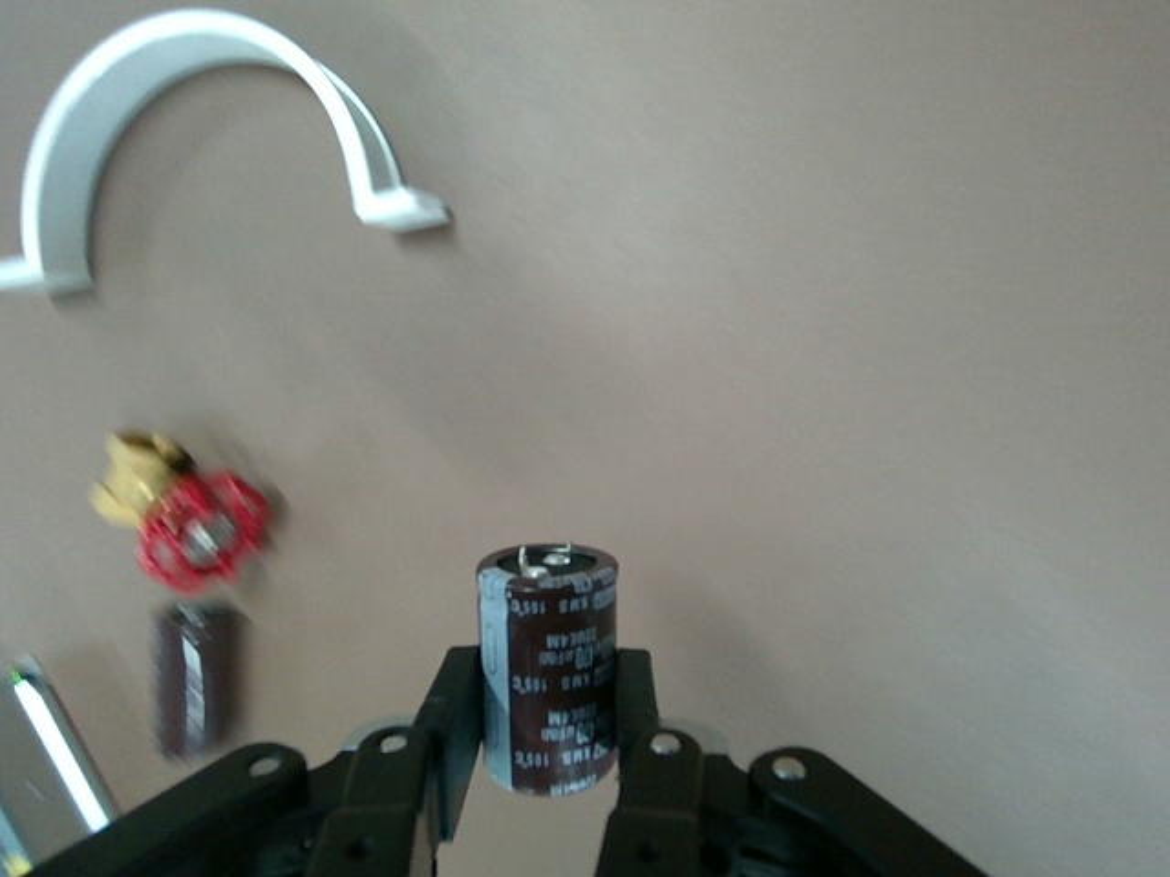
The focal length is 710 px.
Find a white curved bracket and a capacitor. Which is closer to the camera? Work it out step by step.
White curved bracket: at (121, 88), depth ≈ 29.5 cm
Capacitor: at (545, 671), depth ≈ 14.1 cm
Comparison: 14.1 < 29.5
Answer: capacitor
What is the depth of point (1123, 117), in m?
0.234
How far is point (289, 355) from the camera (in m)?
0.302
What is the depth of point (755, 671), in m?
0.275
